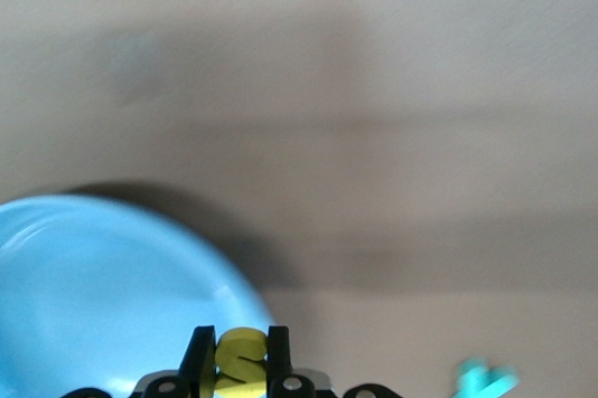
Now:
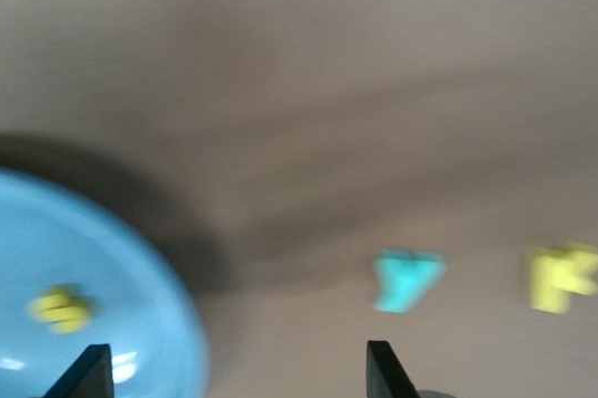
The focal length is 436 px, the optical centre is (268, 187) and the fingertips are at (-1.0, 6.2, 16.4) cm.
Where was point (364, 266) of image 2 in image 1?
[446, 367]
